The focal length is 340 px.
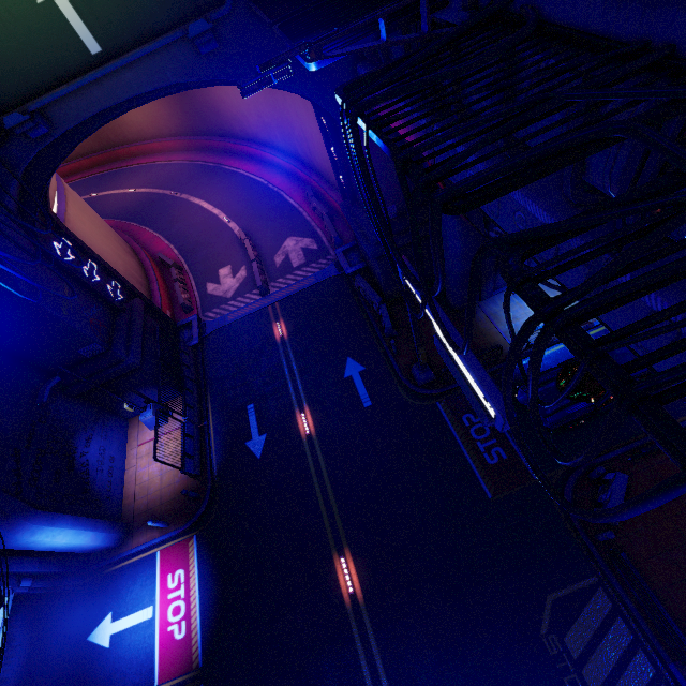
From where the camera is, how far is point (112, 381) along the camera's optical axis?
16.5 metres

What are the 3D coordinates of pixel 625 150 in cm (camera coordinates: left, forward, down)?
(-307, 373, -209)

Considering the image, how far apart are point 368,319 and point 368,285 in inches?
71.9

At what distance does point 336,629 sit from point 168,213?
33233 millimetres

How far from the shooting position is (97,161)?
141ft

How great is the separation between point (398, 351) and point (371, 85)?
43.7 ft

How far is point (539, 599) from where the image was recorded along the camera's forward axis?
35.0 ft

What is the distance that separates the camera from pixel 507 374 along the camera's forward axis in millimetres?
2322

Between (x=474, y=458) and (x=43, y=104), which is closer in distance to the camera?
(x=43, y=104)

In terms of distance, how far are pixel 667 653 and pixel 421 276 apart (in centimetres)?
1336

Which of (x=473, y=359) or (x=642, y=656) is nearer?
(x=473, y=359)

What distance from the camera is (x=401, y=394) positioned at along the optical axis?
51.1ft

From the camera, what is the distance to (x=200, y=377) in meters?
19.3

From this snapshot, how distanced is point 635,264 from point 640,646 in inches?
534

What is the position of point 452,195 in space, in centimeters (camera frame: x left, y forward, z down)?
(-79, 245, -105)

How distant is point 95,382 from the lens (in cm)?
1587

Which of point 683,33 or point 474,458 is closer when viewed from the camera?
point 683,33

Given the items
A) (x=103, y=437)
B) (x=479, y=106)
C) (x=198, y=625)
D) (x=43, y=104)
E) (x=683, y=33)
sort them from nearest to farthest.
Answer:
(x=683, y=33), (x=479, y=106), (x=43, y=104), (x=198, y=625), (x=103, y=437)

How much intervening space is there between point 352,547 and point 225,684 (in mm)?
6009

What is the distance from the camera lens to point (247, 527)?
14312mm

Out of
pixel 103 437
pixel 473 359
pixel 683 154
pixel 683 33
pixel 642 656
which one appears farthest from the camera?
pixel 103 437

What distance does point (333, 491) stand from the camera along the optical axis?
14.1 m

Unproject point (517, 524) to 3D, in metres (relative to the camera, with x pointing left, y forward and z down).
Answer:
(-6.01, 11.83, 6.27)
